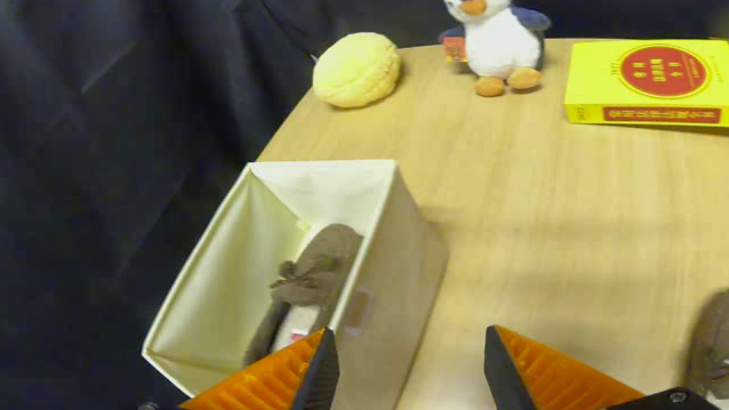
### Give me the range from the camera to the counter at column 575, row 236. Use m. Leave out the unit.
0.379

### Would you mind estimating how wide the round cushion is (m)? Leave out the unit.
0.159

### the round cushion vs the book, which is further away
round cushion

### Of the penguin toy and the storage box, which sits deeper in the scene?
penguin toy

